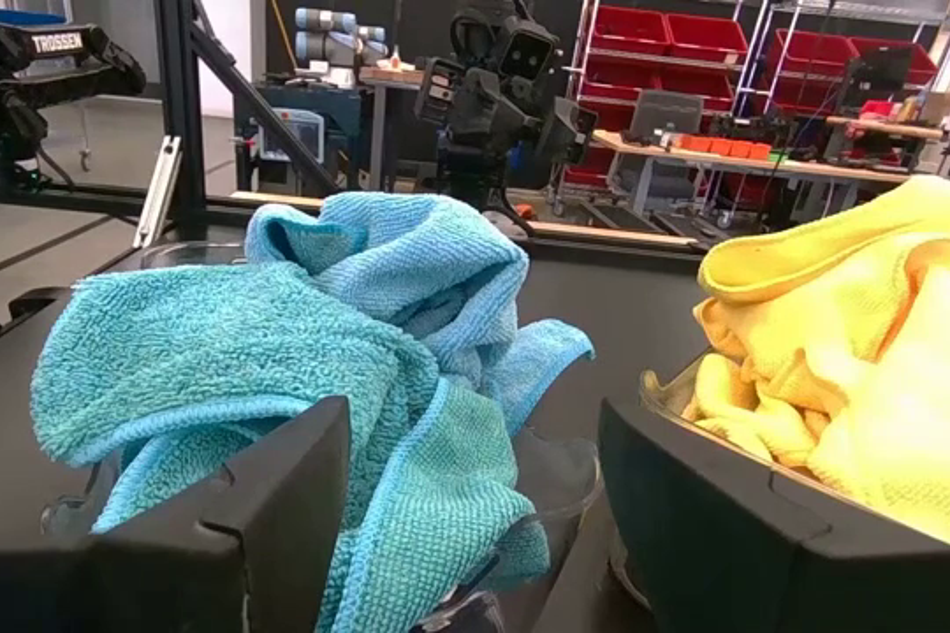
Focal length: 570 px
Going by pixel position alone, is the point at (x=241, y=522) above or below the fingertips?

below

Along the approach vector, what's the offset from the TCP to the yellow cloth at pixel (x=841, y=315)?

15.4 cm

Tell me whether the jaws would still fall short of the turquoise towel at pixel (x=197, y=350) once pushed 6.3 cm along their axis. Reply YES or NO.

YES

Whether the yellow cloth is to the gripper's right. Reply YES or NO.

YES

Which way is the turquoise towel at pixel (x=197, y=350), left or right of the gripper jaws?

left

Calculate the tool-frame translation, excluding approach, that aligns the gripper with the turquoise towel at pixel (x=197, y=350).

8.8 cm left; 2.2 cm down

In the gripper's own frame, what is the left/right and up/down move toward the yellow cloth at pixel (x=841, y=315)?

18.5 cm right; 3.5 cm down

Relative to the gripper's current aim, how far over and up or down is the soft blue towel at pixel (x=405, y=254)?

1.8 cm left; 0.3 cm up

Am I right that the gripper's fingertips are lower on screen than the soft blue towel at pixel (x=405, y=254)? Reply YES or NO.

YES

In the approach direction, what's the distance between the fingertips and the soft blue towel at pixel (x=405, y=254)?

11.9 cm

